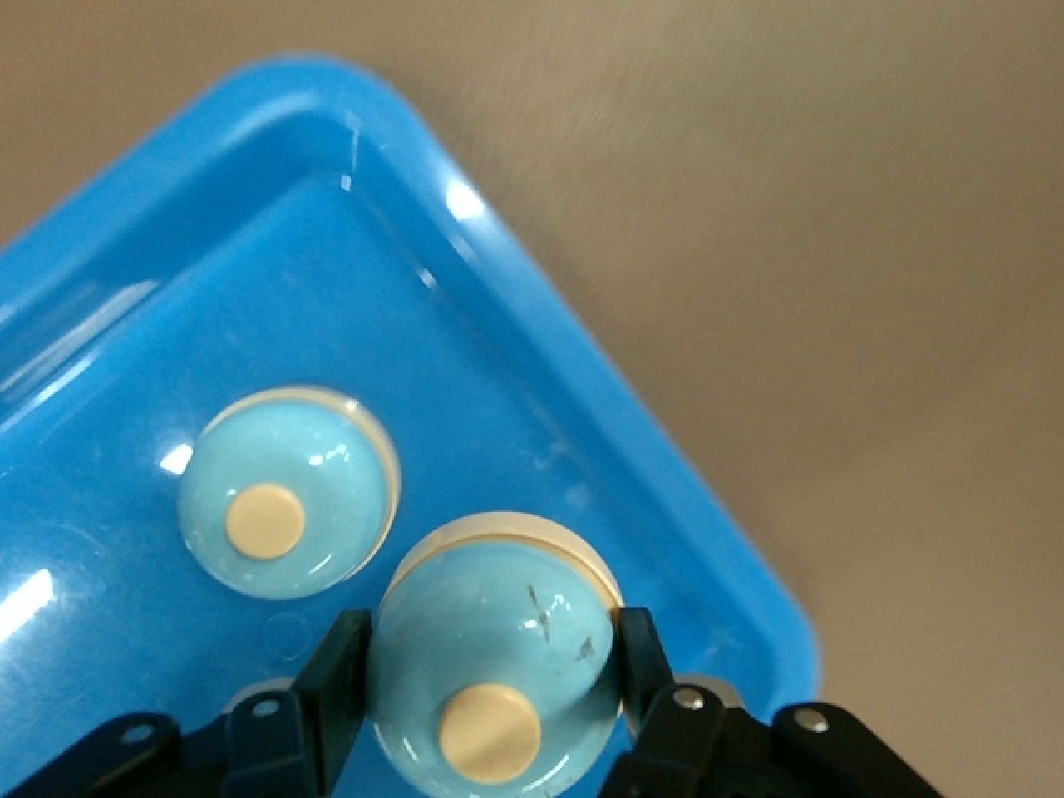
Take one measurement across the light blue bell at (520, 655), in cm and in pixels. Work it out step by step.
Actual size ≈ 5.3 cm
Edge pixels: (368, 655), (617, 655)
Size in pixels = 617 − 368 = 249 px
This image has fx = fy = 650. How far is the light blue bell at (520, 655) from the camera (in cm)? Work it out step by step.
Depth = focal length × actual size / size in pixels = 650 × 5.3 / 249 = 13.8 cm
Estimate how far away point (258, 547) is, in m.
0.167
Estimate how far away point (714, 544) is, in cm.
20.0
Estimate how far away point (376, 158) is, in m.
0.179
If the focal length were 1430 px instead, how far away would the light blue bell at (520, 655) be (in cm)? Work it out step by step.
Depth = focal length × actual size / size in pixels = 1430 × 5.3 / 249 = 30.4 cm
